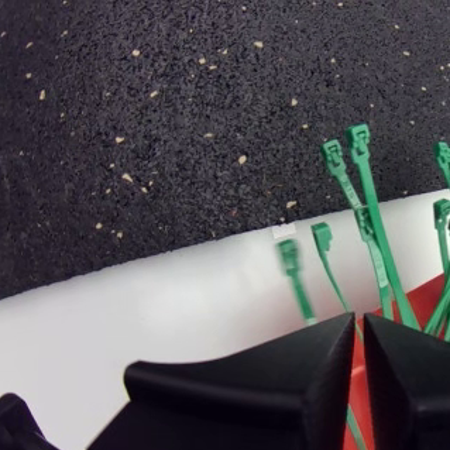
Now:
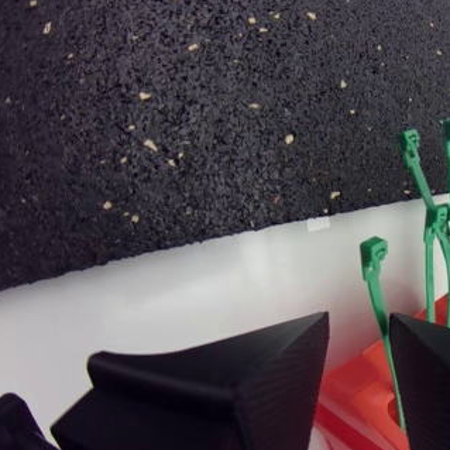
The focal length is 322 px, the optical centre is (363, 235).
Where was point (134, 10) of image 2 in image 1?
[105, 71]
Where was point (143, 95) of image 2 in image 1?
[118, 139]
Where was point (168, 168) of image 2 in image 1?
[142, 194]
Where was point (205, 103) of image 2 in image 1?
[167, 139]
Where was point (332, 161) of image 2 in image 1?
[286, 174]
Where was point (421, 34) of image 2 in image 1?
[383, 38]
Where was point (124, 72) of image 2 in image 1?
[103, 123]
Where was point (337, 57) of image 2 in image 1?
[287, 77]
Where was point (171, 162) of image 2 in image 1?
[144, 189]
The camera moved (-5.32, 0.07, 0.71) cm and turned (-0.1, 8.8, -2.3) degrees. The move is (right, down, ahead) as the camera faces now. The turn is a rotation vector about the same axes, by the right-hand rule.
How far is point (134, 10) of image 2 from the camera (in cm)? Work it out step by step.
In image 1: (105, 71)
Lens distortion: too large to triangulate
Depth ≈ 8.2 cm
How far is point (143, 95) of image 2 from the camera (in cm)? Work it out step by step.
In image 1: (118, 139)
Lens distortion: too large to triangulate
Depth ≈ 9.5 cm
